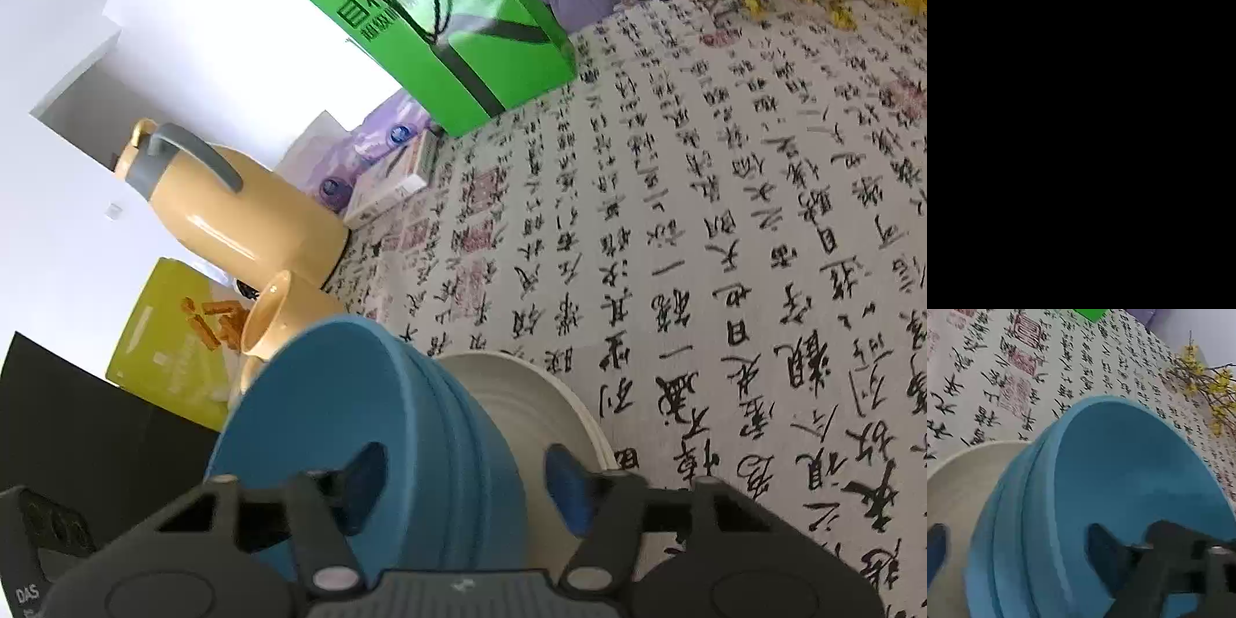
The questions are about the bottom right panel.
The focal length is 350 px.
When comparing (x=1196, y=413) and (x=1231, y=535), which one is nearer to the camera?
(x=1231, y=535)

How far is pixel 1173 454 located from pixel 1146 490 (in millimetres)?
26

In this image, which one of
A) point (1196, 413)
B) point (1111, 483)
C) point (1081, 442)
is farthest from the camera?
point (1196, 413)

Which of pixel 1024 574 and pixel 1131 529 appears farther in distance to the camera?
pixel 1131 529

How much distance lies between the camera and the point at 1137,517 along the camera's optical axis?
20.6cm

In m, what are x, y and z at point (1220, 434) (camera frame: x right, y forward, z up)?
(0.261, 0.613, 0.050)

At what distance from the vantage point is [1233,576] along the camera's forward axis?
9.1cm

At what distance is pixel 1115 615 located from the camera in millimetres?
69

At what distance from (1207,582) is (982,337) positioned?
31.5 cm

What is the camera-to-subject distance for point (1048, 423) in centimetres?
32.1

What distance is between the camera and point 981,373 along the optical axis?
11.64 inches

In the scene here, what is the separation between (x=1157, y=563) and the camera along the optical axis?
91 mm

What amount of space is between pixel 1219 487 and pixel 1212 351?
1542 millimetres

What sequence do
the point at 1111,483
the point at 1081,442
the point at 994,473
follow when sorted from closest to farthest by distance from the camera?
1. the point at 1081,442
2. the point at 1111,483
3. the point at 994,473

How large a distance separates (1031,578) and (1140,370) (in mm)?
469

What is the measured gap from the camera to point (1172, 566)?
9.3 centimetres

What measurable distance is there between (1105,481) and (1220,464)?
42.3cm

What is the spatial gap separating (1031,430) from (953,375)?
0.083m

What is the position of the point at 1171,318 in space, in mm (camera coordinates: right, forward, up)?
(562, 1908, 844)

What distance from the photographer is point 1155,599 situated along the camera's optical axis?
0.075 metres

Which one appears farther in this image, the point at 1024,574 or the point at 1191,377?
the point at 1191,377

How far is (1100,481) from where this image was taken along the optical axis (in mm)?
192

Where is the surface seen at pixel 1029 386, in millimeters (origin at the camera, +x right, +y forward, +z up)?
(-50, 330, 75)
